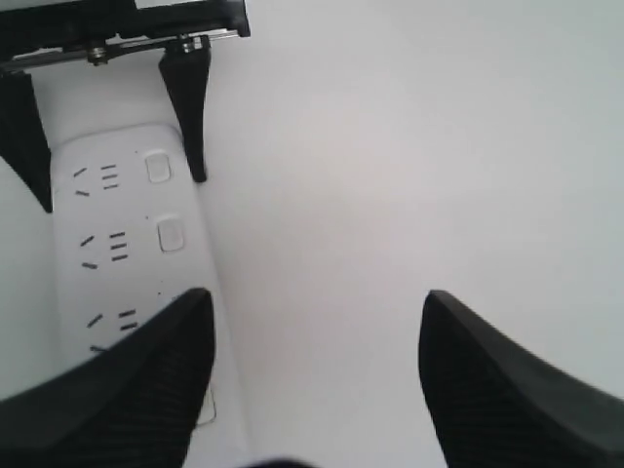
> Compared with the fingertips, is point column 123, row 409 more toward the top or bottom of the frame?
Bottom.
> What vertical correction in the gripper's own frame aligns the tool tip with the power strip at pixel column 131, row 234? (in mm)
Down 21 millimetres.
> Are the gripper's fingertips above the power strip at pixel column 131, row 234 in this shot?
No.
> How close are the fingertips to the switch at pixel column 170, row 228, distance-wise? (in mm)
Roughly 150 millimetres.
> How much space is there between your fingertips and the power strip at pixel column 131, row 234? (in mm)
Approximately 157 millimetres.
